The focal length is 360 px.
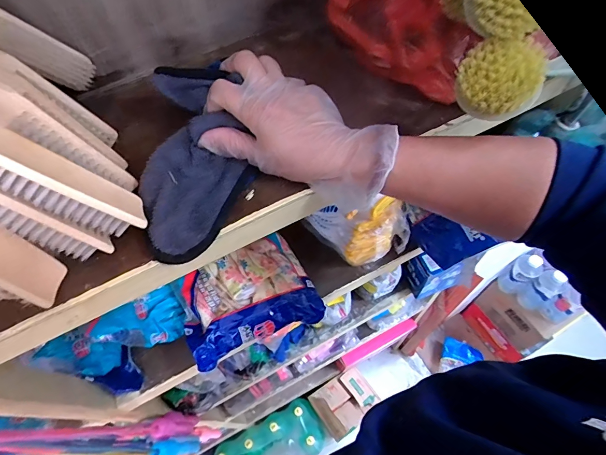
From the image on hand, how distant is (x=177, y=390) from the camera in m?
0.664

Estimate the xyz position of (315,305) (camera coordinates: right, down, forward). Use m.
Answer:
(0.019, 0.118, 0.540)

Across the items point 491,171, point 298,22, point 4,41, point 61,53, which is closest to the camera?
point 491,171

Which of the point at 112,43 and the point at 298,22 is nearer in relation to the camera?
the point at 112,43

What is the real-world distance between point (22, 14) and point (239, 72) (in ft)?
0.706

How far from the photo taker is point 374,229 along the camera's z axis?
1.655ft

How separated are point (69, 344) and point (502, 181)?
533mm

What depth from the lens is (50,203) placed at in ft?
0.785

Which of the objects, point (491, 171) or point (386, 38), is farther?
point (386, 38)

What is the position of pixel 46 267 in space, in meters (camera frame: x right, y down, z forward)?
(-0.194, 0.030, 0.270)

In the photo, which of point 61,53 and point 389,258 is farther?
point 389,258

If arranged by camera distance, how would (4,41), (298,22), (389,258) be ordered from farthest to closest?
(389,258) → (298,22) → (4,41)

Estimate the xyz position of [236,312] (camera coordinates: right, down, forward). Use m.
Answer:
(-0.092, 0.119, 0.499)

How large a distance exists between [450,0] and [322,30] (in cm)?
16.3

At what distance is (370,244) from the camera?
1.722 ft

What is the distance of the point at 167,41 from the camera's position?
0.396m

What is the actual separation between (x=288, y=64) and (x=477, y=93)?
0.737 ft

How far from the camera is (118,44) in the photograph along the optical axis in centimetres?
37.7

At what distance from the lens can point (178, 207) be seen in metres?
0.280

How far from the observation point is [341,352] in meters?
1.099

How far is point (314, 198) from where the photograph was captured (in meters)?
0.317

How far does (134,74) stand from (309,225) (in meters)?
0.334

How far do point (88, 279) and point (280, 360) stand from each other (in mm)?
583
